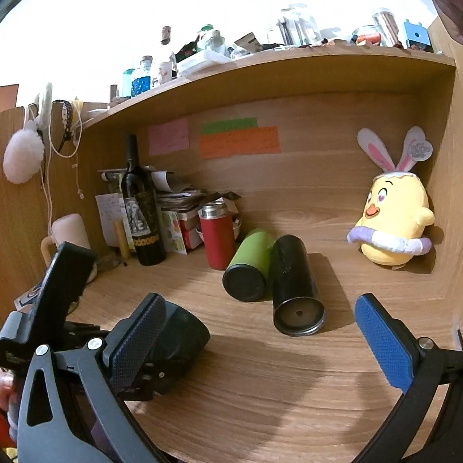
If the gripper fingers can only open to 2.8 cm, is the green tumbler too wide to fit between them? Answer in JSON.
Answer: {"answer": true}
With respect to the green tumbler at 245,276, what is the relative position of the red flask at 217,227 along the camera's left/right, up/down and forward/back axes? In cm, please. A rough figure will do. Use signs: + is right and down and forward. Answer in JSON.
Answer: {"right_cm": -6, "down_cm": -7, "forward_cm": 9}
